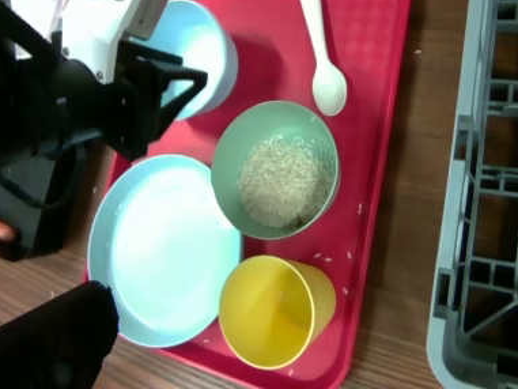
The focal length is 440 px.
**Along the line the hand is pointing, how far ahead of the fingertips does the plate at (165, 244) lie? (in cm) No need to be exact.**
29 centimetres

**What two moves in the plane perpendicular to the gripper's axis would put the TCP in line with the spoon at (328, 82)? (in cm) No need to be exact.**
right 1 centimetre / down 5 centimetres

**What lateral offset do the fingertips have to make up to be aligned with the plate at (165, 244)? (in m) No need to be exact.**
left 0.16 metres

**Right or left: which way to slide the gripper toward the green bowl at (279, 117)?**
left

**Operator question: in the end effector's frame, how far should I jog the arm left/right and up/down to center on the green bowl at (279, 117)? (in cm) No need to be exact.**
left 4 centimetres / down 7 centimetres

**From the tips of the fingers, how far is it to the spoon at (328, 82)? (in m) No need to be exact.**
0.33 metres

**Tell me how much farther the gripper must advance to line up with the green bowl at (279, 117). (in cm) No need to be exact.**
30 centimetres

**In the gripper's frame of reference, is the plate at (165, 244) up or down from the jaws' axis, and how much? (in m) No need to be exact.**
down 0.21 metres

